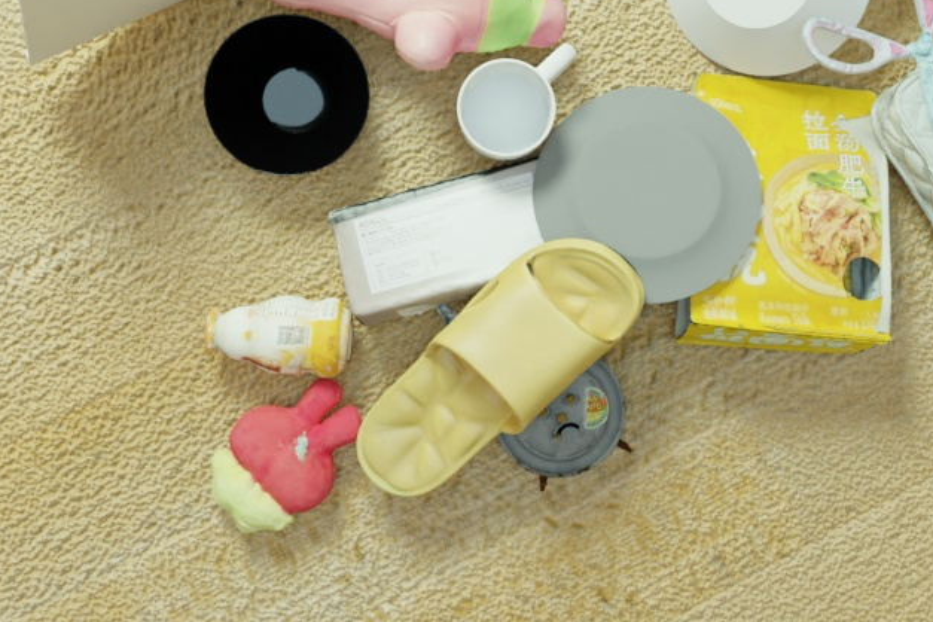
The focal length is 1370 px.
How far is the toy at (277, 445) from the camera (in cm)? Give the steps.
Edge pixels: (216, 503), (358, 409)
Real size ≈ 13.2 cm
Apparent size = sqrt((358 - 216)^2 + (503 - 409)^2) = 170 px
Depth = focal length * real size / apparent size = 1370 * 13.2 / 170 = 106.4 cm
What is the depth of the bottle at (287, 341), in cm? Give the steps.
Edge pixels: (206, 333), (351, 339)
Real size ≈ 11.2 cm
Apparent size = sqrt((351 - 206)^2 + (339 - 333)^2) = 145 px
Depth = focal length * real size / apparent size = 1370 * 11.2 / 145 = 105.8 cm
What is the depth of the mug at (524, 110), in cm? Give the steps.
Edge pixels: (470, 146), (576, 49)
Real size ≈ 11.2 cm
Apparent size = sqrt((576 - 470)^2 + (146 - 49)^2) = 144 px
Depth = focal length * real size / apparent size = 1370 * 11.2 / 144 = 106.6 cm
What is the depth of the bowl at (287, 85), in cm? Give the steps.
Edge pixels: (203, 94), (369, 94)
Real size ≈ 13.0 cm
Apparent size = 369 - 203 = 166 px
Depth = focal length * real size / apparent size = 1370 * 13.0 / 166 = 107.3 cm
